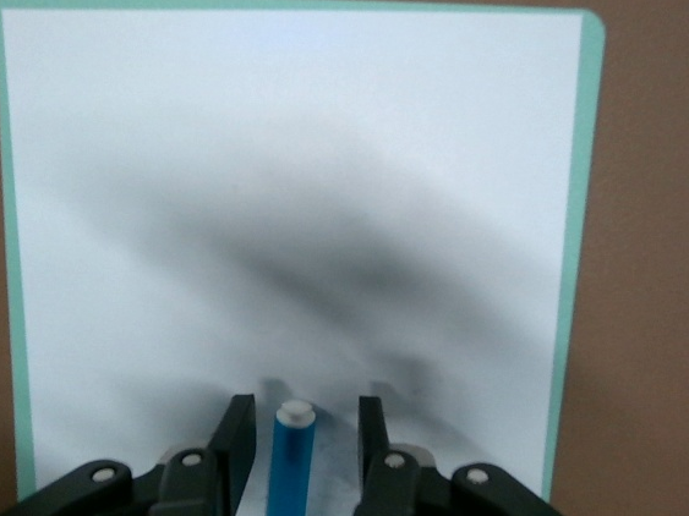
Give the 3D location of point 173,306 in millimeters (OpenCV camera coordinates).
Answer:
(-68, 19, 187)

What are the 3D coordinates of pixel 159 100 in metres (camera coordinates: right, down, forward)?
(-0.069, -0.059, 0.176)

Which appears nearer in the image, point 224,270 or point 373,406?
point 373,406

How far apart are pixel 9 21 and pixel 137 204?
8.2cm

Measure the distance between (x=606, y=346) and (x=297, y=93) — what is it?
0.504 ft

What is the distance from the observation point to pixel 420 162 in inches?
6.93

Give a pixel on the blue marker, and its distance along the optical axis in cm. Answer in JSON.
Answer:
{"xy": [291, 486], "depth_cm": 18.0}

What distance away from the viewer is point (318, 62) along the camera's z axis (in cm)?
17.2

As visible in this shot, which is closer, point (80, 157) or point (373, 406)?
point (373, 406)

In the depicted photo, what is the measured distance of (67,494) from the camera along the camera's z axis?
10.3 cm

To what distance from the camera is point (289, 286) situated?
0.604ft

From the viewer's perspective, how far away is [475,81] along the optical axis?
0.563ft

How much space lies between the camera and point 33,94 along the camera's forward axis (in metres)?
0.177

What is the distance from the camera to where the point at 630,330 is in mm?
184

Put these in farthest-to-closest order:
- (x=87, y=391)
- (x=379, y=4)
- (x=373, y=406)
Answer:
(x=87, y=391), (x=379, y=4), (x=373, y=406)

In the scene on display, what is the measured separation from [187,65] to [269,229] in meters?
0.068

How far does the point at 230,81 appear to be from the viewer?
0.174 m

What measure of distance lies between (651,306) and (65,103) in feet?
0.781
